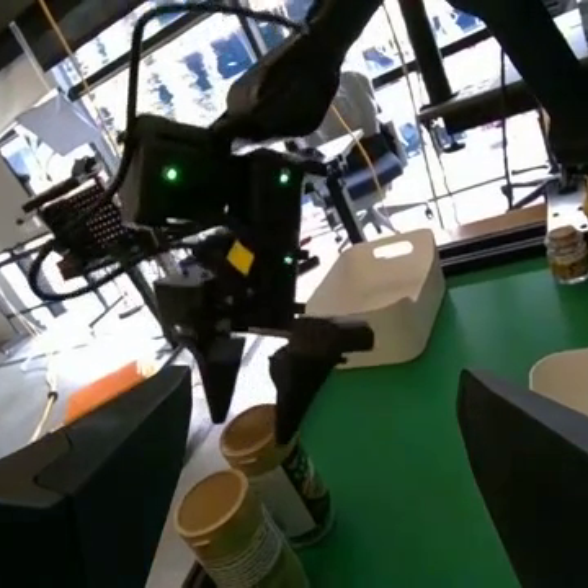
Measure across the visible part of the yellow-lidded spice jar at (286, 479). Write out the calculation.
Actual size ≈ 12.1 cm
Edges: (237, 416), (326, 531)
Apparent size = √((326 − 237)² + (531 − 416)²) = 145 px
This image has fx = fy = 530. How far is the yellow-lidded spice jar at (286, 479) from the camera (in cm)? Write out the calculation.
Distance = focal length × actual size ÷ apparent size = 530 × 12.1 ÷ 145 = 44.2 cm
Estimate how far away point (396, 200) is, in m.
3.005
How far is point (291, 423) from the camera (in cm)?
38.7
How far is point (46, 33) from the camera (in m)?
3.515
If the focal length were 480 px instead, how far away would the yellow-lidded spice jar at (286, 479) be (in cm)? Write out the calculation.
Distance = focal length × actual size ÷ apparent size = 480 × 12.1 ÷ 145 = 40.1 cm
